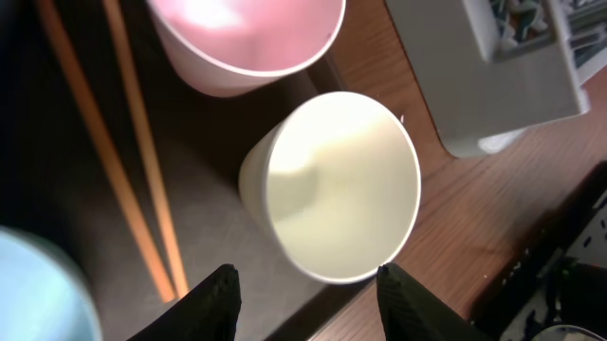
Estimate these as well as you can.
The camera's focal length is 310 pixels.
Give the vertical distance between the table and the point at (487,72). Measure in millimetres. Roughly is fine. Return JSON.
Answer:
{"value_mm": 56}
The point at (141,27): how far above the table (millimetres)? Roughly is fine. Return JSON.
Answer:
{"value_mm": 0}
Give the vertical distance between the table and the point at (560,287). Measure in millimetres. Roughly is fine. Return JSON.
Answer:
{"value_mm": 32}
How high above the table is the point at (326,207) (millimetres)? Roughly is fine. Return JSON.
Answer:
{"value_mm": 23}
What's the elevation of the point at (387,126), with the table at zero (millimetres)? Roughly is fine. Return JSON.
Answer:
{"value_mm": 80}
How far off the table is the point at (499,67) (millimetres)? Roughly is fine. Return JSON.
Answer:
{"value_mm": 64}
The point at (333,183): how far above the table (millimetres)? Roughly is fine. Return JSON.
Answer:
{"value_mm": 25}
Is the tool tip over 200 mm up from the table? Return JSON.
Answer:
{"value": false}
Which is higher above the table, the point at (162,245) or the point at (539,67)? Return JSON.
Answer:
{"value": "point at (539,67)"}
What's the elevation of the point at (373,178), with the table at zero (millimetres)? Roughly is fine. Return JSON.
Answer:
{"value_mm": 61}
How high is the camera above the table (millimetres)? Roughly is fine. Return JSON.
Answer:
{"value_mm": 192}
